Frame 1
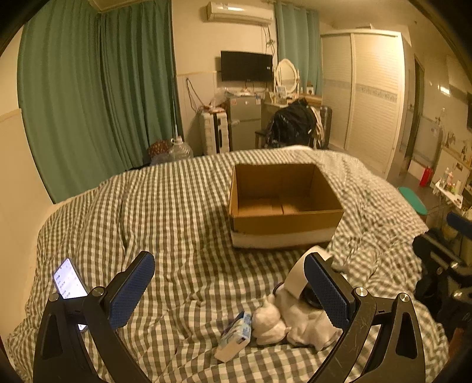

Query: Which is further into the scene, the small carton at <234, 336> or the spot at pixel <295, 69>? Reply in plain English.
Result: Comparing the small carton at <234, 336> with the spot at pixel <295, 69>, the object at greater depth is the spot at pixel <295, 69>.
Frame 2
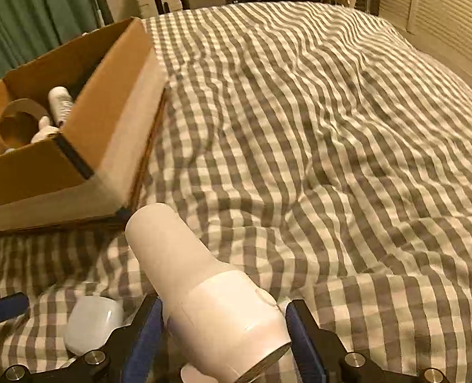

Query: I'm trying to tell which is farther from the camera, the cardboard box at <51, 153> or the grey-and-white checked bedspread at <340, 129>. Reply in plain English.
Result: Between the cardboard box at <51, 153> and the grey-and-white checked bedspread at <340, 129>, the more distant from the lens is the grey-and-white checked bedspread.
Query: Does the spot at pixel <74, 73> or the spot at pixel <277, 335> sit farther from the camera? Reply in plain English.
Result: Between the spot at pixel <74, 73> and the spot at pixel <277, 335>, the object deeper in the scene is the spot at pixel <74, 73>.
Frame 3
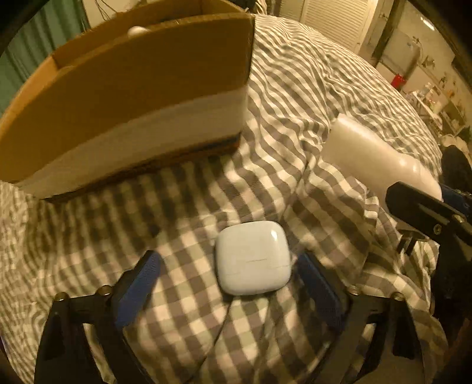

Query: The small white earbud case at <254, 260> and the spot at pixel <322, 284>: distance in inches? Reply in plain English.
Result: From the small white earbud case at <254, 260> to the spot at pixel <322, 284> it is 1.8 inches.
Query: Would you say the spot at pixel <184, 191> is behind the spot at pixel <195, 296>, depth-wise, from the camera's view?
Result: yep
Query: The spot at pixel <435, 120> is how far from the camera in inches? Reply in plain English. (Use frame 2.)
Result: The z-distance from the camera to the spot at pixel <435, 120> is 10.2 inches.
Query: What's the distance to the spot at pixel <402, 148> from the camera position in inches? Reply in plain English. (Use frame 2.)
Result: In camera coordinates, the spot at pixel <402, 148> has a depth of 9.6 inches.
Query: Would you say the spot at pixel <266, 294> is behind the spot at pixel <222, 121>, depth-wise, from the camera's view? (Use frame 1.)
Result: nope
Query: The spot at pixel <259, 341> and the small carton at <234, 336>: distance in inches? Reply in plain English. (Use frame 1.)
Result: In the real scene, the spot at pixel <259, 341> and the small carton at <234, 336> are separated by 2.7 inches, point to point.
